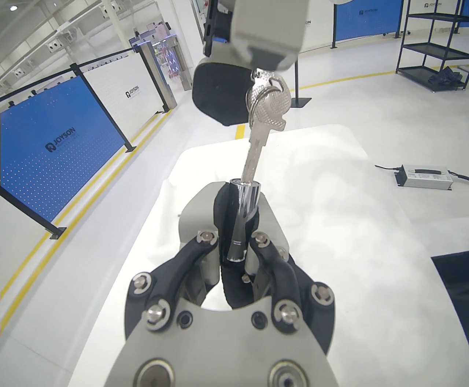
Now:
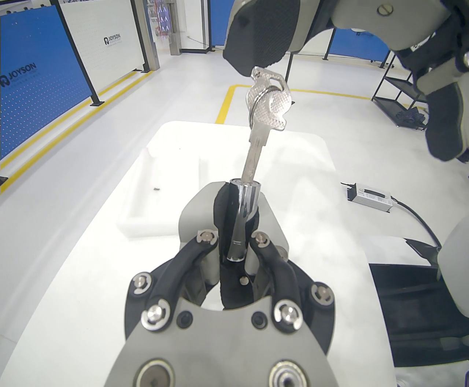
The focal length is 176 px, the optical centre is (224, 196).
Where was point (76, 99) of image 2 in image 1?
[113, 149]
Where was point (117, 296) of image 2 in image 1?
hidden
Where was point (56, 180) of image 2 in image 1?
[106, 222]
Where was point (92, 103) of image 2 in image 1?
[126, 150]
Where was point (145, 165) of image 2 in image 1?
[168, 194]
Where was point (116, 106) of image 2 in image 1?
[147, 148]
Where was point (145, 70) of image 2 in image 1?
[165, 110]
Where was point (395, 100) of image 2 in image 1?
[423, 65]
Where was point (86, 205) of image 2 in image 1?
[132, 239]
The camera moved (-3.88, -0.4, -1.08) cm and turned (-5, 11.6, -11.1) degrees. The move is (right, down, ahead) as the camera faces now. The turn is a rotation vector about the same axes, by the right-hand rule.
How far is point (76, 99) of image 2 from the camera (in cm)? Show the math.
In image 1: (113, 149)
Lens distortion: too large to triangulate
Depth ~ 200.1 cm
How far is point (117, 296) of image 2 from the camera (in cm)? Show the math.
In image 1: hidden, so can't triangulate
Depth ~ 29.5 cm
